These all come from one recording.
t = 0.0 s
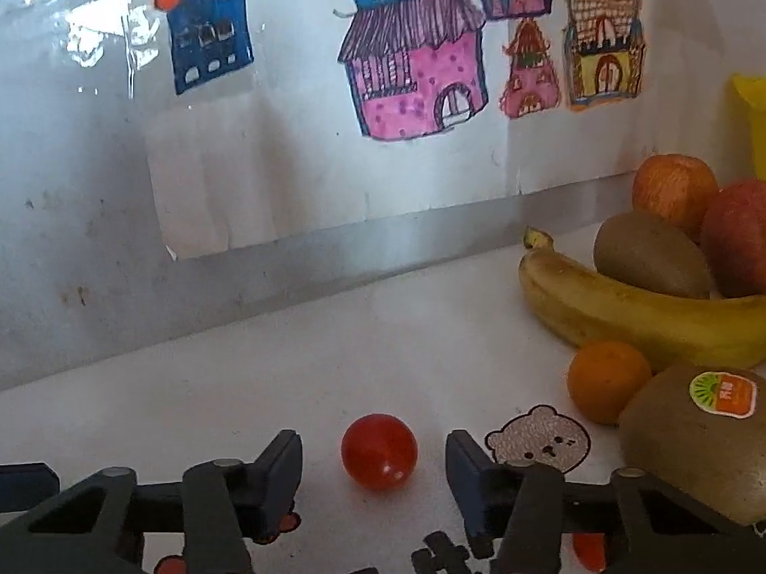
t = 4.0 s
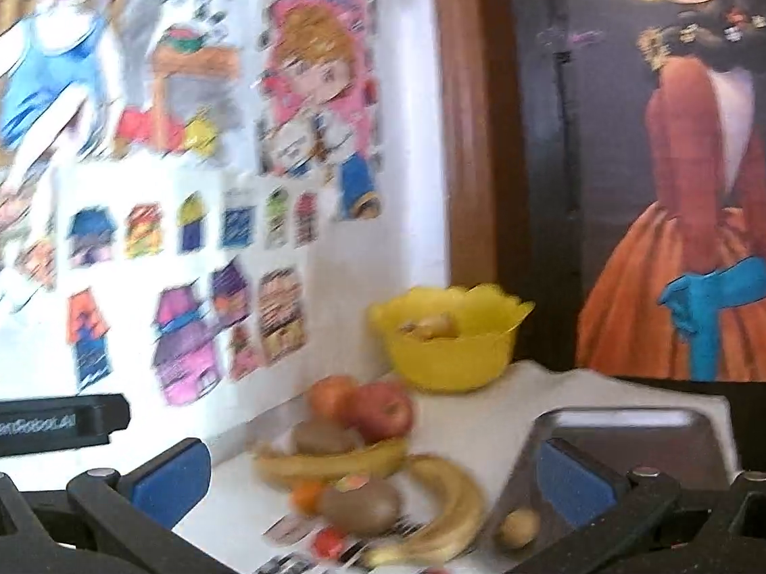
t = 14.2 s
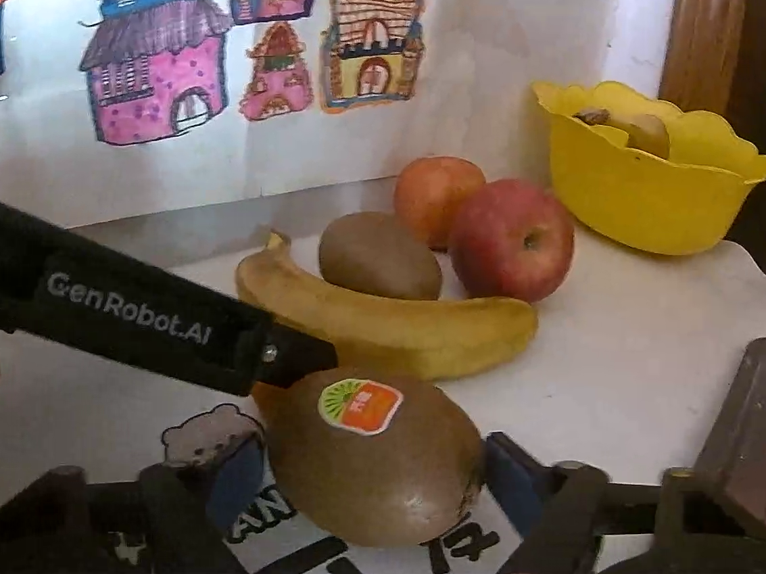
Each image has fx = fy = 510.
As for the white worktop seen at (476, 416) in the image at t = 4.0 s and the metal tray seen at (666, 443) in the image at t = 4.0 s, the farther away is the white worktop.
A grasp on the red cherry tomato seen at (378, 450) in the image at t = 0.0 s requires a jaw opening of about 2.5 cm.
